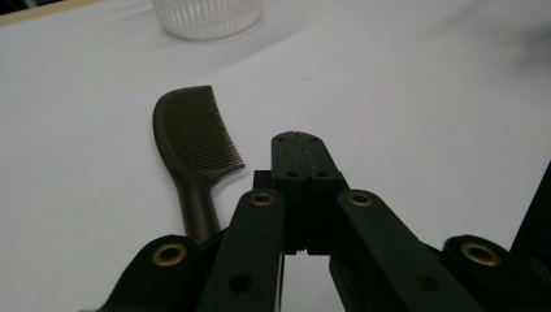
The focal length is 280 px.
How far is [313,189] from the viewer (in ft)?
0.266

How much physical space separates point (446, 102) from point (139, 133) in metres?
0.258

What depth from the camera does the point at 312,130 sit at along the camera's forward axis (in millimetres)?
220

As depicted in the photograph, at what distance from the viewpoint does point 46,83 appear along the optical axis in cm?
24.9

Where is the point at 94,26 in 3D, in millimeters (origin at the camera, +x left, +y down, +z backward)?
(211, -151, -325)

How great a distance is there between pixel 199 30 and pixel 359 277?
29.8cm

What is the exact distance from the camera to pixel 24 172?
0.186m

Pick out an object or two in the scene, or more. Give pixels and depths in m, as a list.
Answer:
- comb (194,148): 0.195 m

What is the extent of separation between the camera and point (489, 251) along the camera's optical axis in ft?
0.198

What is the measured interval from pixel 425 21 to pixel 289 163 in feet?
1.204

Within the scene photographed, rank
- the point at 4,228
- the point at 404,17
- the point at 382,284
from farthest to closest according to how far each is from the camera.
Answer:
the point at 404,17 → the point at 4,228 → the point at 382,284

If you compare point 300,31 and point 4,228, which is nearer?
point 4,228

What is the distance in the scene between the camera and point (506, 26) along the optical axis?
351 mm

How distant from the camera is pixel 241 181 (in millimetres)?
186

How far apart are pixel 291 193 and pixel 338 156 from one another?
127 mm

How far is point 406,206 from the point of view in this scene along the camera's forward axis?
177 mm

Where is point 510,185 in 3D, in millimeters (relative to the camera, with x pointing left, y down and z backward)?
(-159, 20, -190)

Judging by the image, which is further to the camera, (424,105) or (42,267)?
(424,105)
